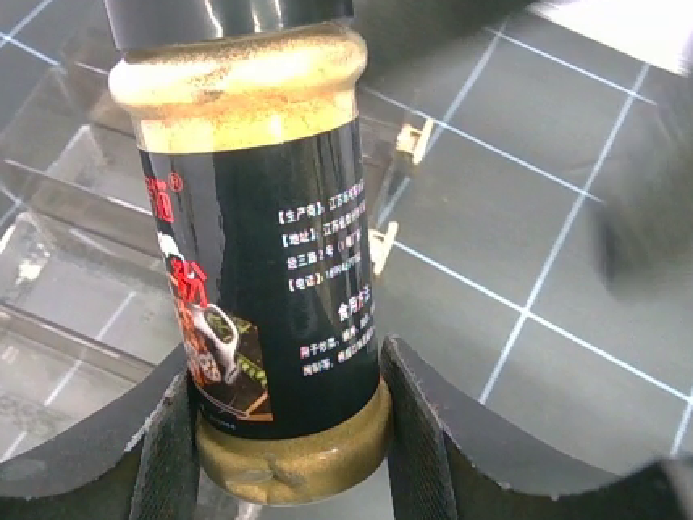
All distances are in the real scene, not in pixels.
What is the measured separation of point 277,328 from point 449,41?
0.07 metres

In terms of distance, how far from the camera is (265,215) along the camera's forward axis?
9.2 centimetres

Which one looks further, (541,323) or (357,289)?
(541,323)

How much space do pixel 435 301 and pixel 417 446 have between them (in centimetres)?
30.4

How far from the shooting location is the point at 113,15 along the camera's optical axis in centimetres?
8.6

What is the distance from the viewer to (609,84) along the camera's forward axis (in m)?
0.49

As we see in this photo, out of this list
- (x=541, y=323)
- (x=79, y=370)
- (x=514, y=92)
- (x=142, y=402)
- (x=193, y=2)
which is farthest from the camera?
(x=514, y=92)

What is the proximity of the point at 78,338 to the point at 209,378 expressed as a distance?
0.970 ft

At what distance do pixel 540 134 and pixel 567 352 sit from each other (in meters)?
0.17

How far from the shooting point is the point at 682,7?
1.651 feet

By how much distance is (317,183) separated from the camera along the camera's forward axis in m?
0.09

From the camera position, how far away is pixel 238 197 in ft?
0.30

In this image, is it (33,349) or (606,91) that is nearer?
(33,349)

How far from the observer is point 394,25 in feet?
0.40

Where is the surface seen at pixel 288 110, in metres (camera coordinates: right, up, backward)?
(-0.008, 0.021, -0.089)

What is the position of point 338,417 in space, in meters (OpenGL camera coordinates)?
(-0.001, -0.027, -0.109)

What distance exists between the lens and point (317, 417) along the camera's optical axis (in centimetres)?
10.6

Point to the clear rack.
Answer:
[0, 322]
